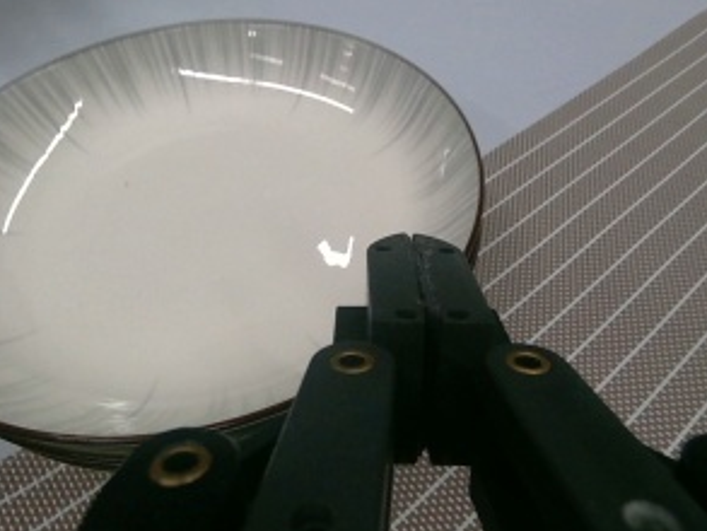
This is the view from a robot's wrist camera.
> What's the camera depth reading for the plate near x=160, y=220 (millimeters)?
From where the picture was taken, the plate near x=160, y=220 is about 210 mm away.
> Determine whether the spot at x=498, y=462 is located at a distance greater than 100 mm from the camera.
no
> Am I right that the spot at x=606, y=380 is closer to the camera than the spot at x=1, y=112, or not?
yes
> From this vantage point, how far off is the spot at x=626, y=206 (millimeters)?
The camera sees the spot at x=626, y=206 at a depth of 213 mm.
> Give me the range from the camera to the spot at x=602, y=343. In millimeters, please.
The spot at x=602, y=343 is at a depth of 175 mm.
